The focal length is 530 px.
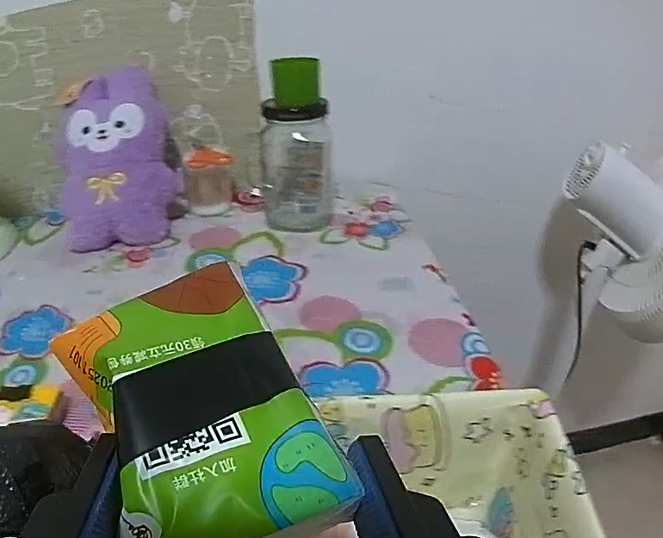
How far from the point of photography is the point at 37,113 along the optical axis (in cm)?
59.4

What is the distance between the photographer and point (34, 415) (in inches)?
12.01

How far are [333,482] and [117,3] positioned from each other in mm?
638

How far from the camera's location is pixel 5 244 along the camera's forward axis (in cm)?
56.3

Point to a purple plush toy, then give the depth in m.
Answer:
[113, 162], 0.534 m

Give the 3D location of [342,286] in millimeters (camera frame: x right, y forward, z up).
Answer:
(10, 491, -16)

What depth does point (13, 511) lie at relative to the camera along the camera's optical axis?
88mm

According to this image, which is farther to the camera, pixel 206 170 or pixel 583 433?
pixel 583 433

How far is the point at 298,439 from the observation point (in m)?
0.102

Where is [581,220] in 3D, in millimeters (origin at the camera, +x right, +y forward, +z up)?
(419, 813, 85)

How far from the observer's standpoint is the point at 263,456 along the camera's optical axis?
0.098 m

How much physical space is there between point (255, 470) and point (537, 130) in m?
0.748

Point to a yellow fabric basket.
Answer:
(546, 440)

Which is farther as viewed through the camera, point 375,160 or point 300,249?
point 375,160

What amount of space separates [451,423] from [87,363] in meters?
0.173

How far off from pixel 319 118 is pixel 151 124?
0.631ft

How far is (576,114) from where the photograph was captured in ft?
2.365

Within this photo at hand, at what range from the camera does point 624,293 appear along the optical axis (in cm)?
64.9

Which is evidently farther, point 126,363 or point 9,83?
point 9,83

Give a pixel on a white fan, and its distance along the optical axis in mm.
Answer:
(658, 241), 609 mm
